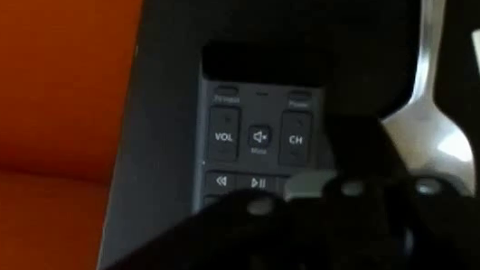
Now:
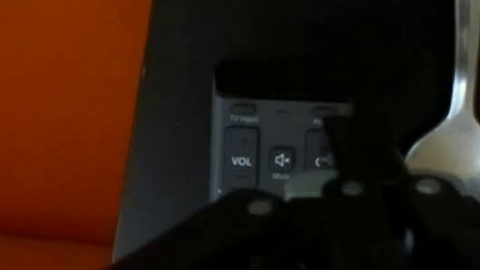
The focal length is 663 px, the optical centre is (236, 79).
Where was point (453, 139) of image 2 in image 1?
[413, 123]
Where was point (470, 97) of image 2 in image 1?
[431, 84]
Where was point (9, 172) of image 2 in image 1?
[3, 112]
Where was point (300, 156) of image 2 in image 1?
[276, 134]
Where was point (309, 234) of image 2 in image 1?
on the gripper
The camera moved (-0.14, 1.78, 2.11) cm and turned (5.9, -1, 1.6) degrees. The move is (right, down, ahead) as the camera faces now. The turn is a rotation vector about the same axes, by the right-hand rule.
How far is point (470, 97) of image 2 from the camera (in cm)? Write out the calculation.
Match in image 1: (431, 84)
Lens distortion: small
With the camera's turn undone = (431, 84) rotated by (-5.9, 1, -1.6) degrees = (446, 147)
Shift in y = 147 - 97 = 50 px
Pixels from centre = 147 - 79 = 68 px
Depth = (focal length · move down - pixels from centre · move ahead) / shift = (663 · 1.78 - 68 · 2.11) / 50 = (1180.14 - 143.48) / 50 = 1036.66 / 50 = 20.7 cm
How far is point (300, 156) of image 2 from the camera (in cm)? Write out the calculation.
Match in image 1: (276, 134)
Lens distortion: small
With the camera's turn undone = (276, 134) rotated by (-5.9, 1, -1.6) degrees = (291, 202)
Shift in y = 202 - 156 = 46 px
Pixels from centre = 202 - 79 = 123 px
Depth = (focal length · move down - pixels from centre · move ahead) / shift = (663 · 1.78 - 123 · 2.11) / 46 = (1180.14 - 259.53) / 46 = 920.61 / 46 = 20.0 cm
